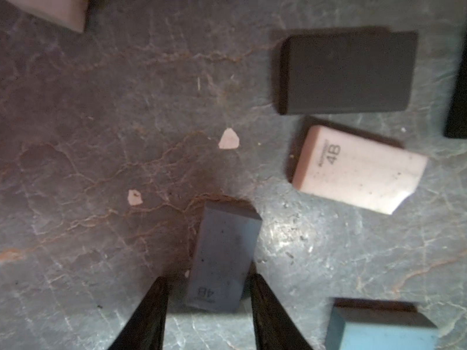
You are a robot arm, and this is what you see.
**Question:** Report the longest visible dimension of the white eraser at (354, 170). Answer in millimeters. Tell me briefly.
**Answer:** Along its longest axis, the white eraser at (354, 170) measures 46 millimeters.

